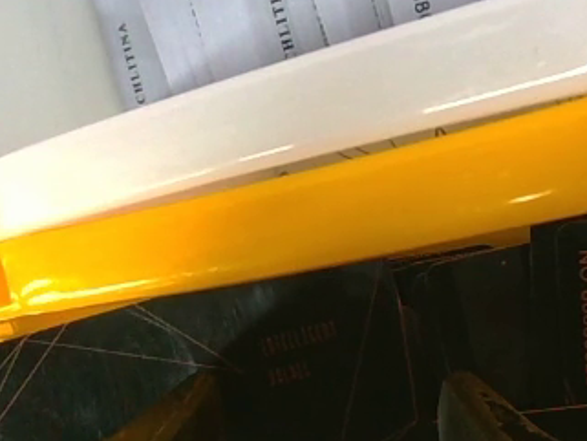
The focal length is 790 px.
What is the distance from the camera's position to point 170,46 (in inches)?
7.14

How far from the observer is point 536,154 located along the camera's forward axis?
0.096m

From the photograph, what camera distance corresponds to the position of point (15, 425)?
0.490 feet

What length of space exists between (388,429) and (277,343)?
0.97 inches

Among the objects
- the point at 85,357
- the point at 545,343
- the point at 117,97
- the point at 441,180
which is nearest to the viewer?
the point at 441,180

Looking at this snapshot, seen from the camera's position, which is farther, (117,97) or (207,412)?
(117,97)

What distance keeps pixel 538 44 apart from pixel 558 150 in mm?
14

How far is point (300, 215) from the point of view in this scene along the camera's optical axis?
4.31 inches

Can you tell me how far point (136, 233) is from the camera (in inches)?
4.67

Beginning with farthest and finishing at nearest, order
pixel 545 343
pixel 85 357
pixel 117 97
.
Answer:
pixel 117 97
pixel 85 357
pixel 545 343

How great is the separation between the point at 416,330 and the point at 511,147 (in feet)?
0.152

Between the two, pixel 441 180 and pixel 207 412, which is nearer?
pixel 441 180

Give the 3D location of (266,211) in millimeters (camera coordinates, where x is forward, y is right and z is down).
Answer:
(111, -4, -1)

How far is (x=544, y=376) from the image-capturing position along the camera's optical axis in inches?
4.91

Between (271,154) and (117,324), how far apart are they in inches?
1.96

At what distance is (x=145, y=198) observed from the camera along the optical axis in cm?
12.1

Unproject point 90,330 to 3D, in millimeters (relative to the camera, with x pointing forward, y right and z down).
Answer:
(144, -37, 20)

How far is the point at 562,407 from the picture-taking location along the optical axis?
0.406ft

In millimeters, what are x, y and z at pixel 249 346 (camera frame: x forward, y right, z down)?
(137, -8, 22)

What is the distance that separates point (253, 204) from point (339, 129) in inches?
0.62

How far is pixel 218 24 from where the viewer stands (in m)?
0.175

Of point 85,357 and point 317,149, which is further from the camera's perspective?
point 85,357

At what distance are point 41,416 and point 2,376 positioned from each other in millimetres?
10
